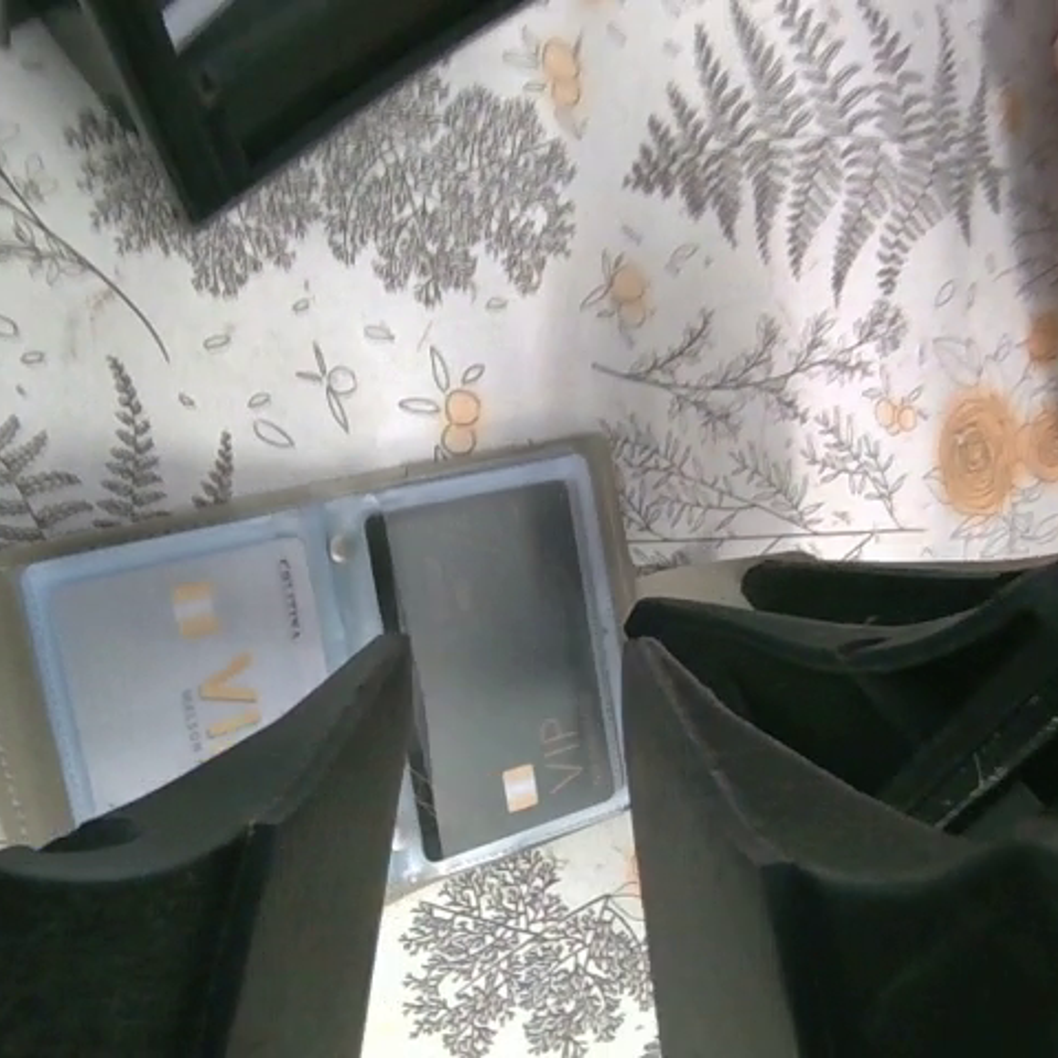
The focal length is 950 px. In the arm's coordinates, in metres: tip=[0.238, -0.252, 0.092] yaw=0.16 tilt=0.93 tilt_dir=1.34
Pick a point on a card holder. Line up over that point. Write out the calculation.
Card holder: at (153, 633)
Spot straight below the gripper: (366, 608)
Gap right in the picture ~ -0.046 m
Gap up in the picture ~ -0.002 m
Picture right, in the arm's axes = (cos(yaw), sin(yaw)) = (cos(0.16), sin(0.16)) = (0.987, 0.159)
Picture up, in the arm's axes = (-sin(yaw), cos(yaw)) = (-0.159, 0.987)
Move = gap right * picture right + gap up * picture up = -0.046 * (0.987, 0.159) + (-0.002) * (-0.159, 0.987) = (-0.045, -0.009) m
Goal = tip + move = (0.238, -0.252) + (-0.045, -0.009) = (0.193, -0.261) m
Distance to move = sqrt((-0.045)**2 + (-0.009)**2) = 0.046 m
Lined up to begin with (within 0.02 m)? 0.046 >= 0.02, so no
